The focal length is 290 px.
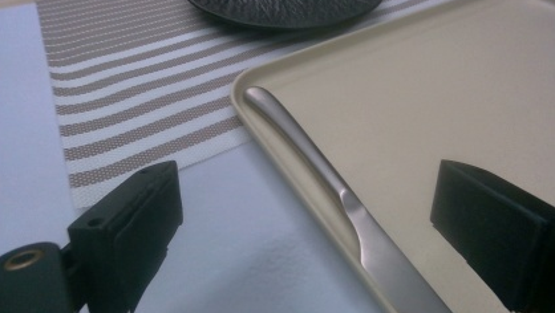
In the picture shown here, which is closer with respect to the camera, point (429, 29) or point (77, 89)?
point (77, 89)

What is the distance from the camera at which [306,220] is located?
6.28 inches

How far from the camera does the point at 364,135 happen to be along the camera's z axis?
195mm

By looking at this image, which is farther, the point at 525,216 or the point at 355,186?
the point at 355,186

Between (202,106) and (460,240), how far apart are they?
0.582 feet

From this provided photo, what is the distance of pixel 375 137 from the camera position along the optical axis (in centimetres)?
19.5

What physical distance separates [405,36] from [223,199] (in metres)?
0.23

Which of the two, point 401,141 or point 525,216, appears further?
point 401,141

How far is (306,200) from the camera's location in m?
0.15

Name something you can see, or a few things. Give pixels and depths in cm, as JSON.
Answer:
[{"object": "knife", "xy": [308, 149], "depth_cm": 18.5}, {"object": "tray", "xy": [428, 96], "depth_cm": 22.1}]

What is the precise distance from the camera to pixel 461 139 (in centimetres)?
19.6

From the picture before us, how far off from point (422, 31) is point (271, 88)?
0.17 m

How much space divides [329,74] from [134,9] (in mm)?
221

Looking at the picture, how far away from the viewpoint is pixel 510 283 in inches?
2.64

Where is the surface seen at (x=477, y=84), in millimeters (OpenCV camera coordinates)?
(162, -59, 232)

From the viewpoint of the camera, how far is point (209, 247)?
14.9 centimetres

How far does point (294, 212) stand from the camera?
16.2 cm

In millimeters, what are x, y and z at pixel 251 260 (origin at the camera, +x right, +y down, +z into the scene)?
(-13, 53, 146)
